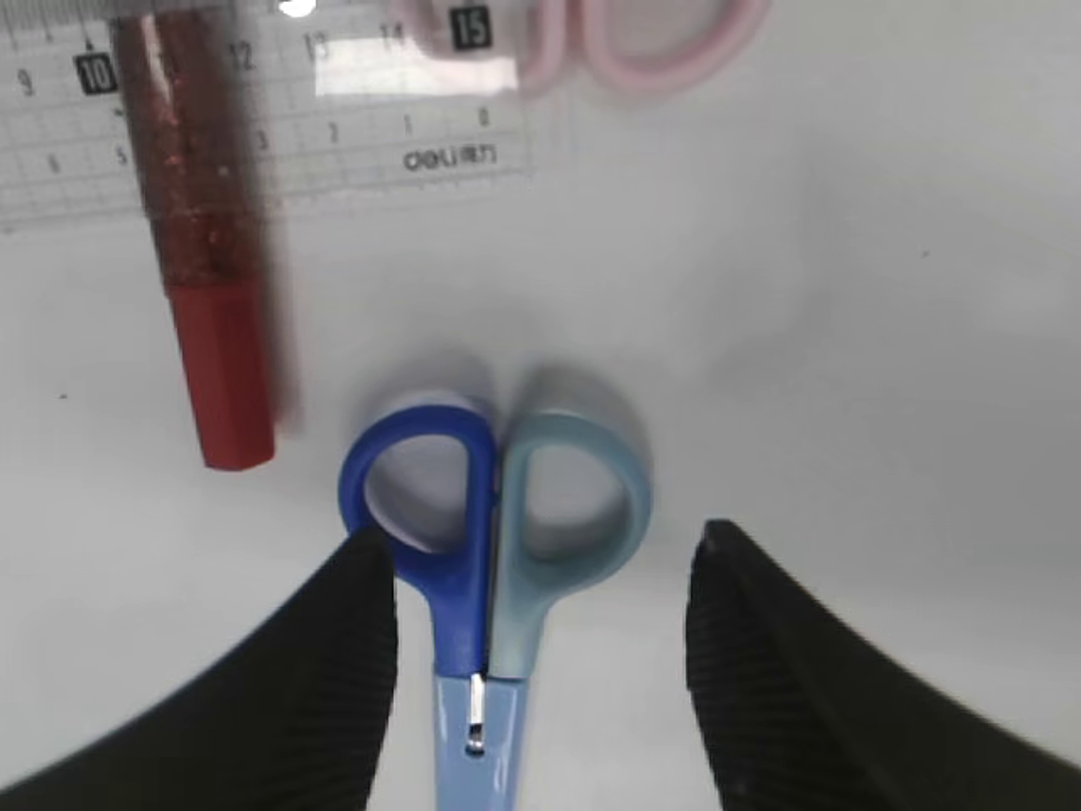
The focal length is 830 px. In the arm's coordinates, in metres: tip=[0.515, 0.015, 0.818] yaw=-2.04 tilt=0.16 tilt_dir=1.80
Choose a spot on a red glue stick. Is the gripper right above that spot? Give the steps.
Red glue stick: pixel (205, 288)
Spot straight below the gripper: (550, 455)
Error right in the image ≈ -0.051 m
Error up in the image ≈ 0.031 m
Image right, in the arm's axes = (cos(yaw), sin(yaw)) = (cos(-2.04), sin(-2.04)) = (-0.452, -0.892)
Image up, in the arm's axes = (-sin(yaw), cos(yaw)) = (0.892, -0.452)
Move = error right × image right + error up × image up = -0.051 × (-0.452, -0.892) + 0.031 × (0.892, -0.452) = (0.051, 0.031) m
New position = tip + move = (0.515, 0.015) + (0.051, 0.031) = (0.566, 0.046) m
Distance to move = √(0.051² + 0.031²) = 0.060 m
Lined up (within 0.02 m)? 0.060 ≥ 0.02, so no
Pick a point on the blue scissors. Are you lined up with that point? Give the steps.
Blue scissors: pixel (492, 541)
Spot straight below the gripper: (550, 455)
Error right in the image ≈ -0.010 m
Error up in the image ≈ -0.017 m
Image right, in the arm's axes = (cos(yaw), sin(yaw)) = (cos(-2.04), sin(-2.04)) = (-0.452, -0.892)
Image up, in the arm's axes = (-sin(yaw), cos(yaw)) = (0.892, -0.452)
Move = error right × image right + error up × image up = -0.010 × (-0.452, -0.892) + (-0.017) × (0.892, -0.452) = (-0.011, 0.017) m
New position = tip + move = (0.515, 0.015) + (-0.011, 0.017) = (0.504, 0.032) m
Distance to move = √((-0.011)² + 0.017²) = 0.02025 m
Lined up (within 0.02 m)? 0.02025 ≥ 0.02, so no
